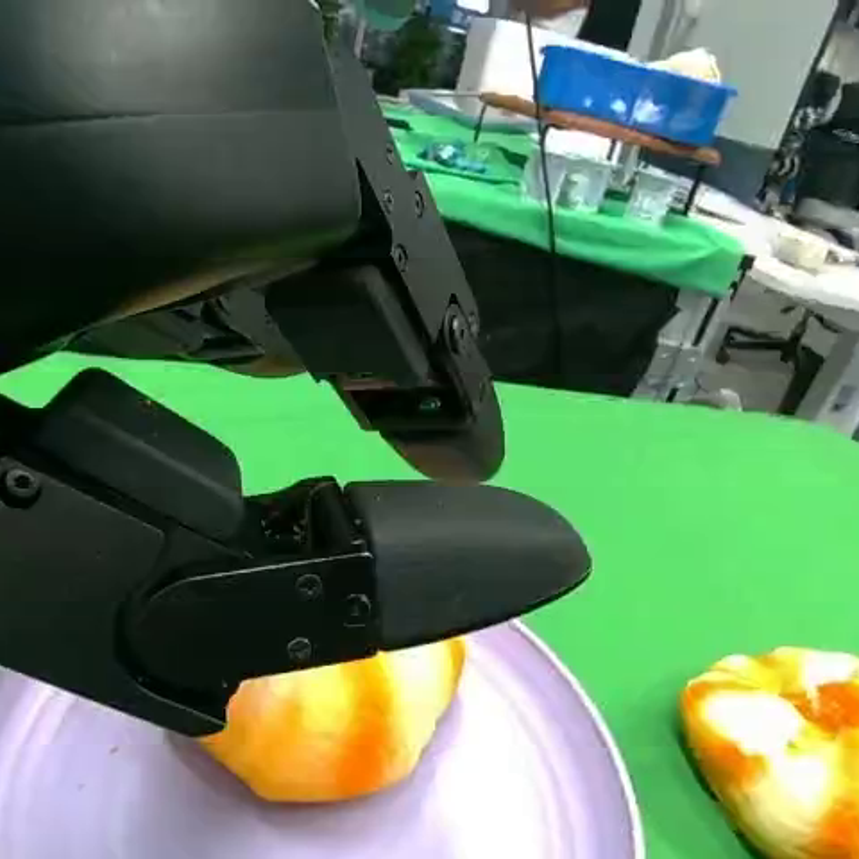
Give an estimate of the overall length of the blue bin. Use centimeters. 23.4
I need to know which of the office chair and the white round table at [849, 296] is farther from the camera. office chair
